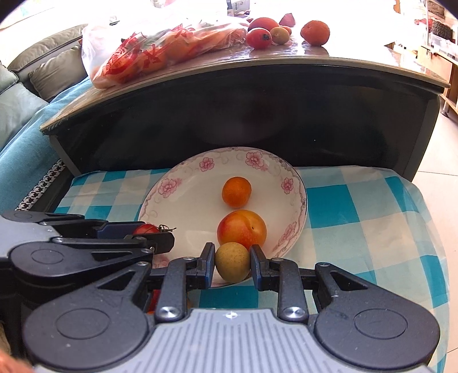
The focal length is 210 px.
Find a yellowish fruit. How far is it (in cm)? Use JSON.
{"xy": [232, 265], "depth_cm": 12.1}
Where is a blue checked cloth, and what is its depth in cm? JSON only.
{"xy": [357, 207], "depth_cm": 20.9}
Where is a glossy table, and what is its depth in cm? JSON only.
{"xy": [286, 57], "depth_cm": 15.9}
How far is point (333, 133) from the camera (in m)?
0.23
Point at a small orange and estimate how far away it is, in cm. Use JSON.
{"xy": [236, 191], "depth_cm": 22.1}
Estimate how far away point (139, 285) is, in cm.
7.1
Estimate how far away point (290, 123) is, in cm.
22.9
